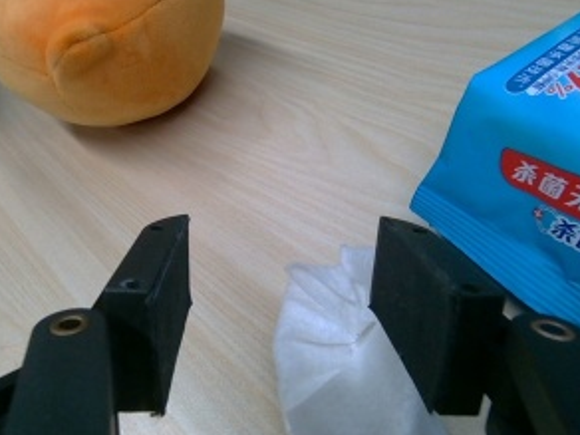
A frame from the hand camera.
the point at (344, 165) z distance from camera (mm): 207
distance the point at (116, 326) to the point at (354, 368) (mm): 98
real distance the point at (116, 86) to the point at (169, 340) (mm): 163
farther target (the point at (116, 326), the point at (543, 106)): point at (543, 106)
